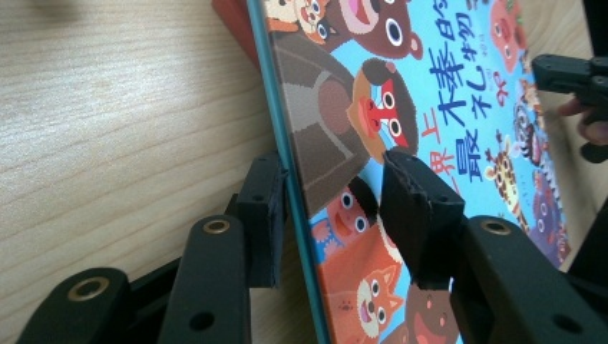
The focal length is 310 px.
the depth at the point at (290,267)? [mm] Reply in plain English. Seen from the camera, the point at (290,267) lies at a depth of 133 mm.
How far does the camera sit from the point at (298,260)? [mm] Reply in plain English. The point at (298,260) has a depth from the camera of 135 mm.
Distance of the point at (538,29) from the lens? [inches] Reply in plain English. The z-distance from the camera to the point at (538,29) is 12.0 in.
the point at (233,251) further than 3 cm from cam Yes
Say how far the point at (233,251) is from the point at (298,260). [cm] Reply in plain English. A straight line from the point at (233,251) to the point at (298,260) would be 7.7 cm long.
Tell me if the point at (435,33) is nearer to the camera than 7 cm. No
